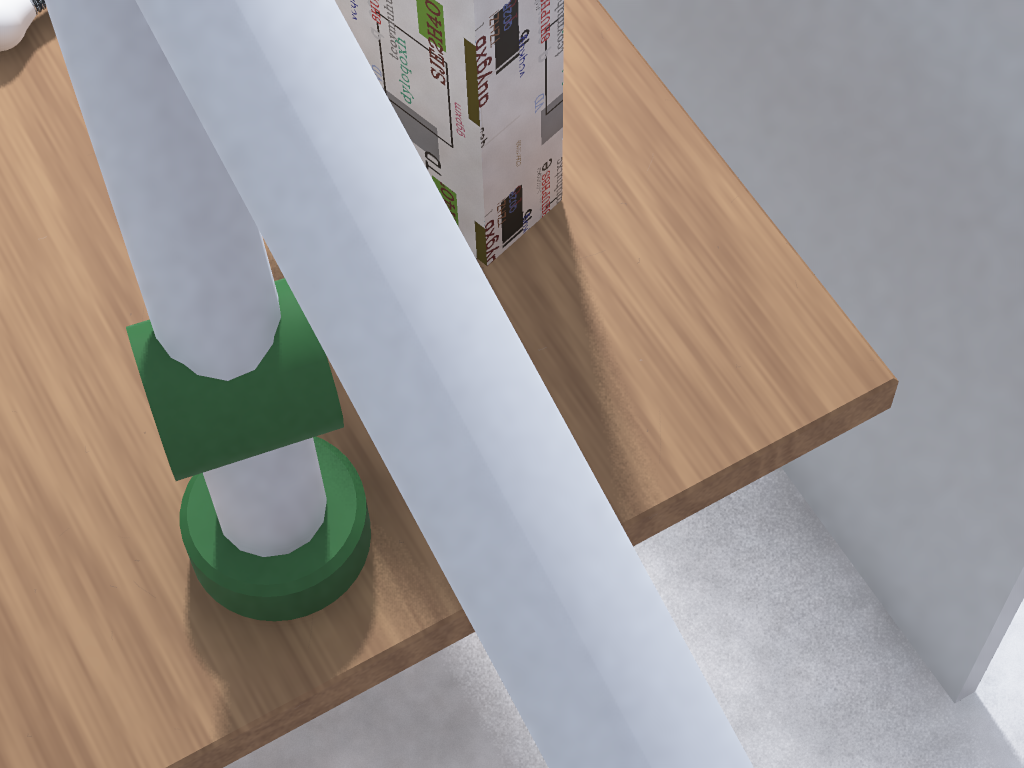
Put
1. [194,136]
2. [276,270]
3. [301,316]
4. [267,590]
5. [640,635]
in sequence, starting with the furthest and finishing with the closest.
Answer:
[276,270], [267,590], [301,316], [194,136], [640,635]

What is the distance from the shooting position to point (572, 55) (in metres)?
1.04

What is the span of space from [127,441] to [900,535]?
727 millimetres

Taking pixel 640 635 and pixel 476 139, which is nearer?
pixel 640 635

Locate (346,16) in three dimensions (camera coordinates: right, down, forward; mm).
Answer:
(-77, -170, 896)

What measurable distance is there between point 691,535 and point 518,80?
30.90 inches

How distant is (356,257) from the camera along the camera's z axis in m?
0.51

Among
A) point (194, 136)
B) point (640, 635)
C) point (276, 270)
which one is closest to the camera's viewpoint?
point (640, 635)

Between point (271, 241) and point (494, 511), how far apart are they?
3.79 inches

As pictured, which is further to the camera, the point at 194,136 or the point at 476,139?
the point at 476,139

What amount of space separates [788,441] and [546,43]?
0.725 ft

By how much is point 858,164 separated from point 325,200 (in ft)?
2.60

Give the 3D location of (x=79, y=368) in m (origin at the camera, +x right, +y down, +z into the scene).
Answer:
(-0.212, -0.008, 0.946)

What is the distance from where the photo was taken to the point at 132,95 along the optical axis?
648 mm

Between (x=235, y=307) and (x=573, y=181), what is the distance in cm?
32.1

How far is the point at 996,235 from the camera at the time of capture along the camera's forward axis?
1.13 meters

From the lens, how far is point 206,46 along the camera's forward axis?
0.52m

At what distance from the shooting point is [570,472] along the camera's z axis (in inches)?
20.18

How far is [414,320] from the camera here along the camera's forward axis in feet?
1.67

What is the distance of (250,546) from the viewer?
0.85 meters

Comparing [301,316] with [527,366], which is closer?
[527,366]

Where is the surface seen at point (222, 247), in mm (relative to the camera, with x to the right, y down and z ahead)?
(-104, -49, 698)

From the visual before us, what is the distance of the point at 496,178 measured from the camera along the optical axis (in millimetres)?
918
